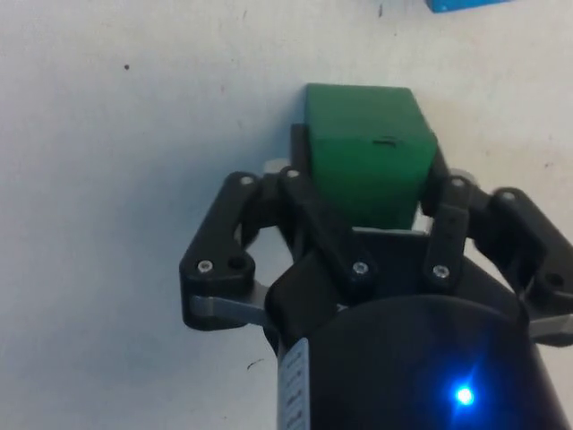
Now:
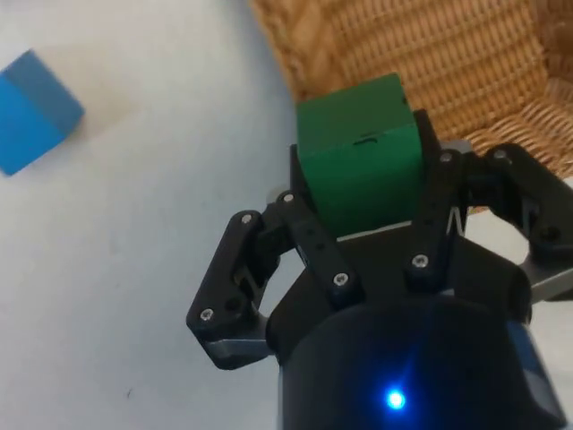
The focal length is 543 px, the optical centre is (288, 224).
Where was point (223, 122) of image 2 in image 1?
out of view
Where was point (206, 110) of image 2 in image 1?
out of view
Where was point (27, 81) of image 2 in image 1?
out of view
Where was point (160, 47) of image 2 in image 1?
out of view
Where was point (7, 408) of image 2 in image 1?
[78, 342]
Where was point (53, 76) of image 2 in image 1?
out of view
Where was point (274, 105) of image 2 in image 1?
out of view
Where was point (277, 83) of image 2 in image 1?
out of view
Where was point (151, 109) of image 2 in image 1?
out of view
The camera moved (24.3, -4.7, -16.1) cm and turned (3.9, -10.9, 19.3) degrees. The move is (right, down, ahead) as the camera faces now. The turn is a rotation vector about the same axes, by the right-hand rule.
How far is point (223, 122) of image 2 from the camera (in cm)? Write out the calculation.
Same point in image 1: out of view, so can't triangulate
Depth by eye ≈ 39.0 cm
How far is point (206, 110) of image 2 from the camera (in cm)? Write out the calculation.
Same point in image 1: out of view, so can't triangulate
Depth by eye ≈ 38.5 cm
